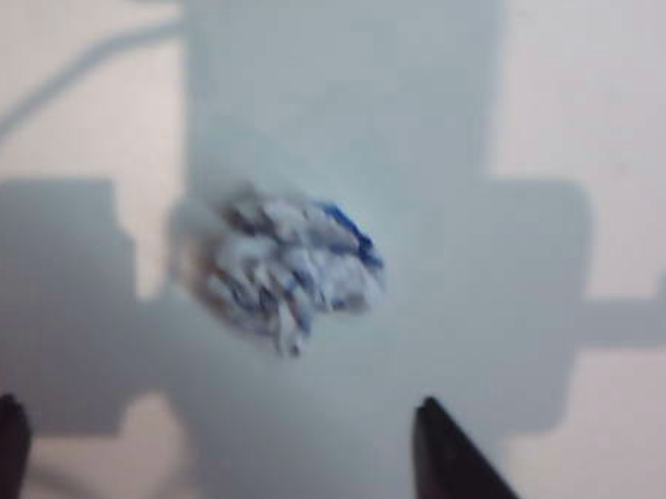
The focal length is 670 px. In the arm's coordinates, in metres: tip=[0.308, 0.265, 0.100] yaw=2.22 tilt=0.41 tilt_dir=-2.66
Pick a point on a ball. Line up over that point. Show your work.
Ball: at (287, 265)
Where the gripper would land: (233, 290)
Error right in the image ≈ 0.012 m
Error up in the image ≈ 0.006 m
Image right, in the arm's axes = (cos(yaw), sin(yaw)) = (cos(2.22), sin(2.22)) = (-0.605, 0.797)
Image up, in the arm's axes = (-sin(yaw), cos(yaw)) = (-0.797, -0.605)
Move = error right * image right + error up * image up = 0.012 * (-0.605, 0.797) + 0.006 * (-0.797, -0.605) = (-0.012, 0.006) m
New position = tip + move = (0.308, 0.265) + (-0.012, 0.006) = (0.296, 0.271) m
Distance to move = sqrt((-0.012)^2 + 0.006^2) = 0.013 m
Lined up to begin with (within 0.02 m)? 0.013 < 0.02, so yes
